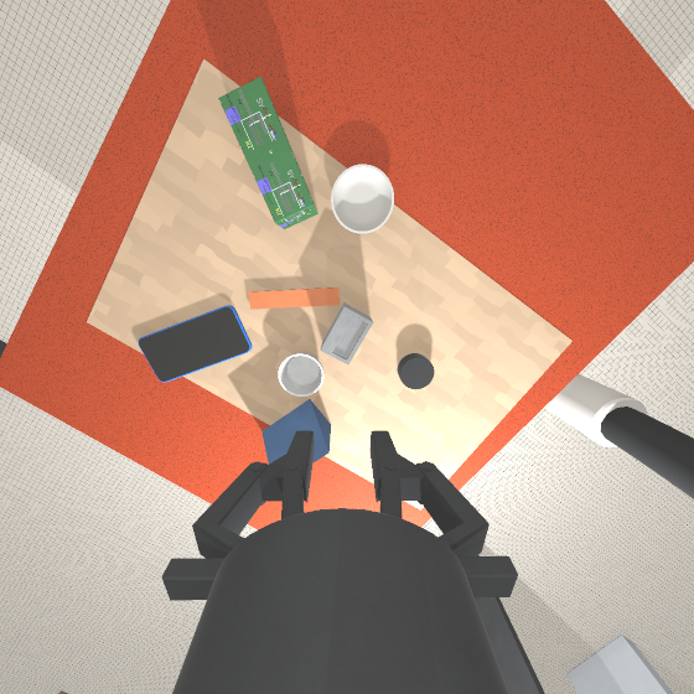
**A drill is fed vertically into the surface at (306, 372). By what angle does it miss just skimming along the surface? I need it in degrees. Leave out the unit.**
90

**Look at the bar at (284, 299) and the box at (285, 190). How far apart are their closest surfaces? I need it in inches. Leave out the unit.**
3

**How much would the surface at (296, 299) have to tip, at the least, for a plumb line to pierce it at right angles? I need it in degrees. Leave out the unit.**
0

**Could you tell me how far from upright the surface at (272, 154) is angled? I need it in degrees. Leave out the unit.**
90

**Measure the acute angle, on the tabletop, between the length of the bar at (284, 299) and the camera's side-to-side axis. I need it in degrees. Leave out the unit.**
3

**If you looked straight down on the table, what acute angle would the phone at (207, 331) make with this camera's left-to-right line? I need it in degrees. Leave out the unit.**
20

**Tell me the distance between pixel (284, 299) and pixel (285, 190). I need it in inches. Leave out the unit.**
5

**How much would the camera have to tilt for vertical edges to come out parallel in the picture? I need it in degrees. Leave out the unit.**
75

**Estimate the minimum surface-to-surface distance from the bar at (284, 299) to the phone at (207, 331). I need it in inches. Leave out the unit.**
1

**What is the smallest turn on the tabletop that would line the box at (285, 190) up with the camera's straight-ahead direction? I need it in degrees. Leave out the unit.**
20

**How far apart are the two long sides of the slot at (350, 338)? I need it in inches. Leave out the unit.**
1

